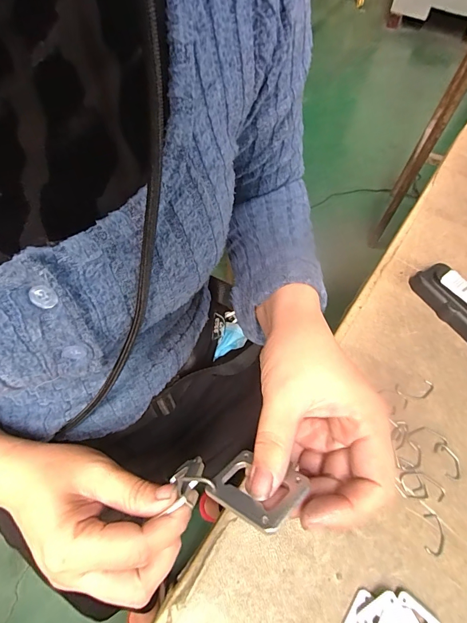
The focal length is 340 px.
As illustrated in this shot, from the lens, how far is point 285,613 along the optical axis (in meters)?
0.26

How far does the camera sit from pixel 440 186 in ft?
1.67

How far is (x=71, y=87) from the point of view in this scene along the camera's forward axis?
13.7 cm

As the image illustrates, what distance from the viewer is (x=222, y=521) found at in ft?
0.94

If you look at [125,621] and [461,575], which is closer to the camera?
[461,575]

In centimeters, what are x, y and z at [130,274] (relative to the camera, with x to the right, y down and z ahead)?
(-5.0, -1.8, 16.8)

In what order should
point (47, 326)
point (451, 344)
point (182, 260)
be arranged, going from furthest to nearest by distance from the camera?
point (451, 344) > point (182, 260) > point (47, 326)

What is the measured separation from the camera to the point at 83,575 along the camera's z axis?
18.4 centimetres

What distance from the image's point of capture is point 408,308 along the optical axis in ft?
1.32

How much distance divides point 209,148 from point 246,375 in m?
0.26

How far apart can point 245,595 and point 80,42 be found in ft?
1.15

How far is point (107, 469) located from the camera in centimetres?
20.9

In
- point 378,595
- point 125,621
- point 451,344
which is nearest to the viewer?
point 378,595

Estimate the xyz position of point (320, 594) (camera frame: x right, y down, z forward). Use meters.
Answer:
(0.067, 0.218, 0.266)

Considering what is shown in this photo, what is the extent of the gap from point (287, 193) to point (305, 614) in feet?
1.11

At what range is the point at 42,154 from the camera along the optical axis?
14.2 cm

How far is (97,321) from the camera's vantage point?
17.0 cm

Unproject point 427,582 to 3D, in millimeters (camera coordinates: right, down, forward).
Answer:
(153, 213, 272)

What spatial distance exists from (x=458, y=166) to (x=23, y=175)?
0.61 metres

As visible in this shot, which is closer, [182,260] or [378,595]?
[182,260]

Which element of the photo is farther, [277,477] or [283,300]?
[283,300]

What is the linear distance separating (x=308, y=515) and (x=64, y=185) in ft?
0.59

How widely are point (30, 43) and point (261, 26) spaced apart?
0.354ft
